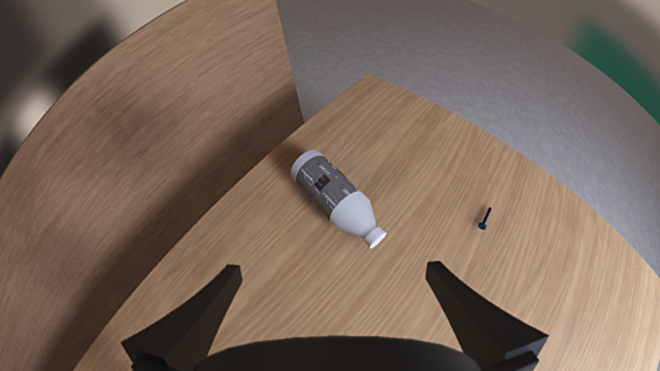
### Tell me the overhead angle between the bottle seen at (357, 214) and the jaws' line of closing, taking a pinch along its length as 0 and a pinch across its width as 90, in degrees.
52°

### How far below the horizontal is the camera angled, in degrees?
59°

